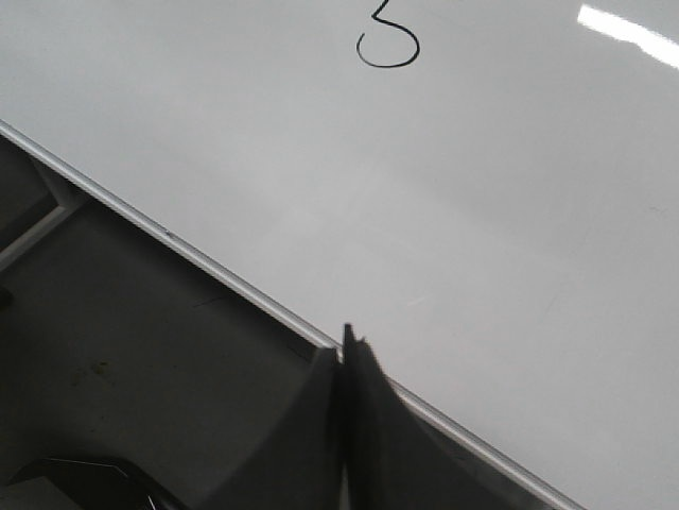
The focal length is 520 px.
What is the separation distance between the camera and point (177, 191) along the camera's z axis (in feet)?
1.768

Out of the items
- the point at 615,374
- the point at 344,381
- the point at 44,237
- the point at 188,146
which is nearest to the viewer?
the point at 344,381

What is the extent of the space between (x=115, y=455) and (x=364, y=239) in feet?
2.988

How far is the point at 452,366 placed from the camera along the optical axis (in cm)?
46.1

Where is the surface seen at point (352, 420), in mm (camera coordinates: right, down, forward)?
(3, 30, 88)

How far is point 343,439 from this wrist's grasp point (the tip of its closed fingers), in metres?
0.026

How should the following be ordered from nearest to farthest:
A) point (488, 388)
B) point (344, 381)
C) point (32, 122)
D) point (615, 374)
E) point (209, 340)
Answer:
point (344, 381) → point (615, 374) → point (488, 388) → point (32, 122) → point (209, 340)

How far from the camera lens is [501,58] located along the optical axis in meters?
0.367

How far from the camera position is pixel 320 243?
481 millimetres

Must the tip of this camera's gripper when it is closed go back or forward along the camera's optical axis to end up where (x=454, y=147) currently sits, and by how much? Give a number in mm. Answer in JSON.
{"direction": "forward", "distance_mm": 283}

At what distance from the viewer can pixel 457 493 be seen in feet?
0.207

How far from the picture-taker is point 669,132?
1.110 feet

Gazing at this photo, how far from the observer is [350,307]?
1.606 ft

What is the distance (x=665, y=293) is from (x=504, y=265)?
0.109 meters

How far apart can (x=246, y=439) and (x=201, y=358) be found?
0.210 m

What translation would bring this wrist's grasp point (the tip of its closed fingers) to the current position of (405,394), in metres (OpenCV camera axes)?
(0.062, 0.111, 0.376)

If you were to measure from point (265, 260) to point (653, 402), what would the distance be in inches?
13.61

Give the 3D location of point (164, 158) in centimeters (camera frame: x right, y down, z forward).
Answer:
(-17.4, -8.5, 53.2)

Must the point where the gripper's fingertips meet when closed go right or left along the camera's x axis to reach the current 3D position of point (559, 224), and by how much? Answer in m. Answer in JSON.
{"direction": "right", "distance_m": 0.160}

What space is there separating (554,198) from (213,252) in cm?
33.1

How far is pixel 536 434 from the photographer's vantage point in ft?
1.467

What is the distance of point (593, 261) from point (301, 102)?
262 millimetres

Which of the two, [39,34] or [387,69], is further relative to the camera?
[39,34]

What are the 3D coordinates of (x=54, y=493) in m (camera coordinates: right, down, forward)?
(-0.452, 0.402, 0.845)

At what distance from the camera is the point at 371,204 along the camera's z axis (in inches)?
17.55

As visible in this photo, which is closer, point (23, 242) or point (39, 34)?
point (39, 34)

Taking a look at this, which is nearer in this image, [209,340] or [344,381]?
[344,381]
